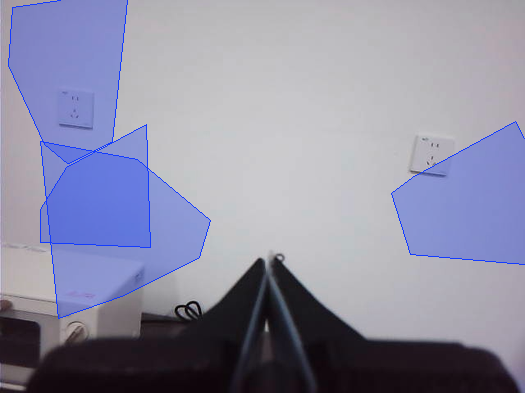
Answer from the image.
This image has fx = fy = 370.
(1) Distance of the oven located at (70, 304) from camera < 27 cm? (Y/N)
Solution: N
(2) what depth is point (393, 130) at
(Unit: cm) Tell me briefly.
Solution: Approximately 86.7 cm.
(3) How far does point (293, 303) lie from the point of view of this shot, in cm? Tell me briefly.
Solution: Roughly 9.8 cm.
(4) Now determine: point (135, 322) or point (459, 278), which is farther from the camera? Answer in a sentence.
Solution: Point (459, 278) is the more distant one.
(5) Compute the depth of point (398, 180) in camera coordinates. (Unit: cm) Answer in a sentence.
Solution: Point (398, 180) sits about 88.5 cm away.
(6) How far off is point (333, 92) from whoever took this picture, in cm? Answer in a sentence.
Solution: I'd say 86.3 cm.
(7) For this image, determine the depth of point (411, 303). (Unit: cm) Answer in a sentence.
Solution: It's about 93.5 cm away.
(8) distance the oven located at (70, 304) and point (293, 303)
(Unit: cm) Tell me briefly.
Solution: Roughly 62.2 cm in a straight line.
